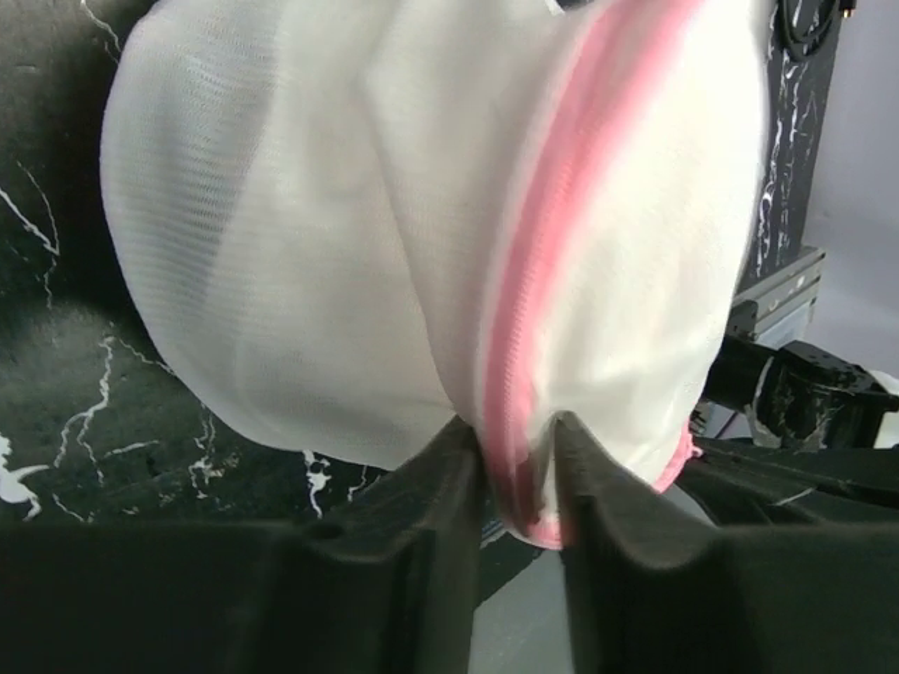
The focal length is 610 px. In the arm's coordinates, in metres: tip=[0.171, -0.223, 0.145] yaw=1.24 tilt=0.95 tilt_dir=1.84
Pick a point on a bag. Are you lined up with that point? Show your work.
Bag: at (431, 186)
Spot straight below the gripper: (260, 301)
Offset right in the picture ≈ -0.023 m (measured in the arm's xy plane; from this camera angle, the point appears right of the landing spot)
Offset up in the picture ≈ 0.058 m
Picture right, in the arm's axes = (cos(yaw), sin(yaw)) = (cos(1.24), sin(1.24)) = (0.325, 0.946)
Picture up, in the arm's axes = (-sin(yaw), cos(yaw)) = (-0.946, 0.325)
Move = offset right × picture right + offset up × picture up = -0.023 × (0.325, 0.946) + 0.058 × (-0.946, 0.325) = (-0.062, -0.003) m
Goal = tip + move = (0.171, -0.223) + (-0.062, -0.003) = (0.109, -0.226) m
Length of the move = √((-0.062)² + (-0.003)²) = 0.062 m
Lined up (within 0.02 m)? 0.062 ≥ 0.02, so no
